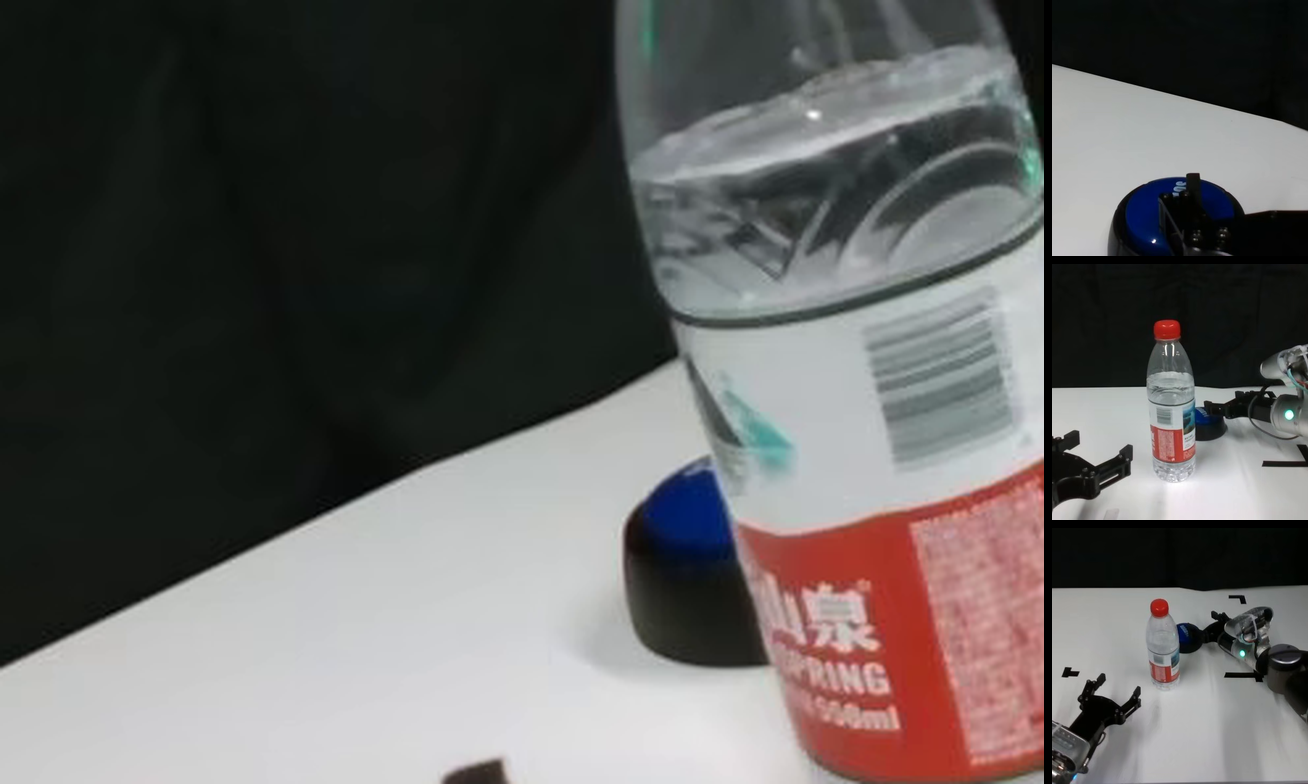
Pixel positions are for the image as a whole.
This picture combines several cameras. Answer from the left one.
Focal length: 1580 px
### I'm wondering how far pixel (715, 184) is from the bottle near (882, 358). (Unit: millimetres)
Approx. 38 millimetres.

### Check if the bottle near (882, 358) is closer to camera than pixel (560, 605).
Yes.

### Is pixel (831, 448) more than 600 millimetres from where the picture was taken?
No.

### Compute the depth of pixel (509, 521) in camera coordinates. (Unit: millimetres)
Approx. 564 millimetres.

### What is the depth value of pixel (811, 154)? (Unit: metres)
Approx. 0.246 metres.

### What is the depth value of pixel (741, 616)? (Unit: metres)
Approx. 0.408 metres.

